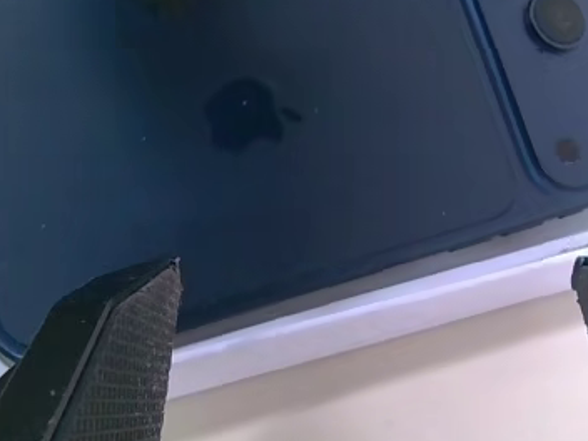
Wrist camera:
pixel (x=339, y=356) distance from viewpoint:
14.6 centimeters.
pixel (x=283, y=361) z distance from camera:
14.2 centimeters.
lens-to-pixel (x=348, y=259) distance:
14.0 centimeters.
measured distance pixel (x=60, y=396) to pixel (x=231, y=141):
8.1 centimeters.
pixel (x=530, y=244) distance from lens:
16.0 centimeters.
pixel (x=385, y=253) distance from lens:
14.2 centimeters.
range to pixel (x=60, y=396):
6.3 centimeters.
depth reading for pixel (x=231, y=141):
13.7 centimeters.
